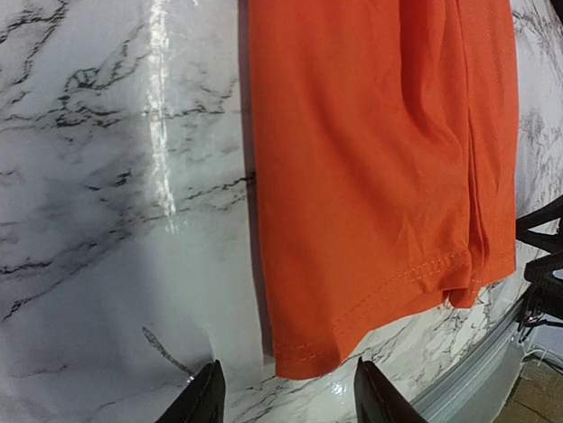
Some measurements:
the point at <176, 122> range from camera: 0.078 meters
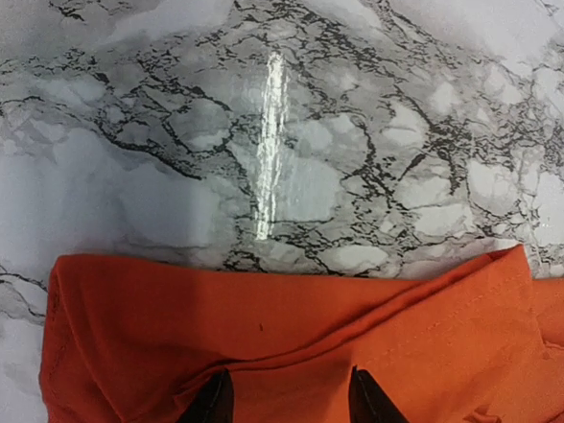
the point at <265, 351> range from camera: 0.108 meters
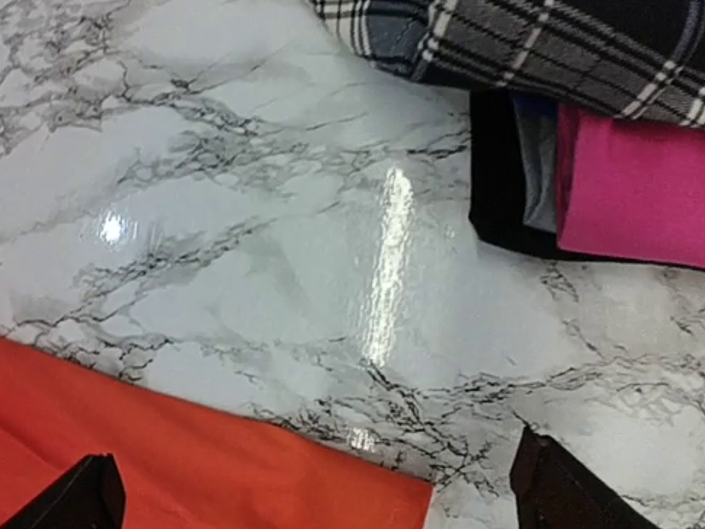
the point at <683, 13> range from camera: 0.126 meters
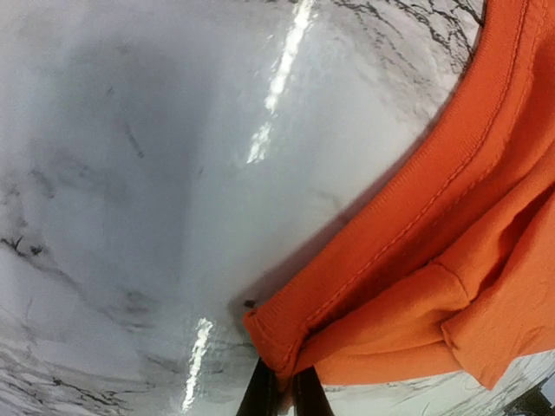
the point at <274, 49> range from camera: 0.058 meters
